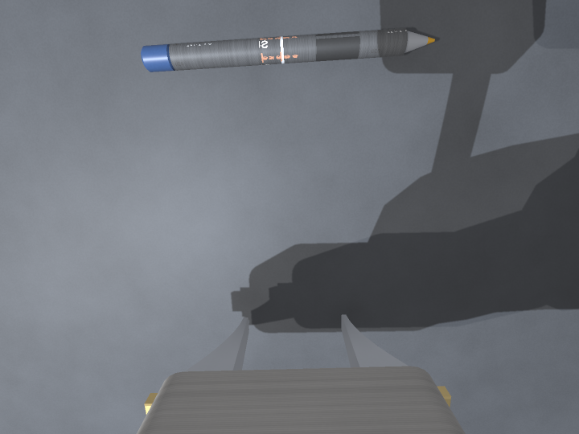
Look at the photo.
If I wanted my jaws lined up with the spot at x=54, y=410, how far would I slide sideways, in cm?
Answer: left by 15.6
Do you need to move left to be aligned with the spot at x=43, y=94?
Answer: yes
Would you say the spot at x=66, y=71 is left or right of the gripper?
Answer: left
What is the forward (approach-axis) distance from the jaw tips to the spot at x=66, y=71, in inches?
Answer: 0.2
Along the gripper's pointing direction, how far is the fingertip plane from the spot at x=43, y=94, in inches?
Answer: 0.2
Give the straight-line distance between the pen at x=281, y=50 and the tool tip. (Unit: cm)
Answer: 13.9
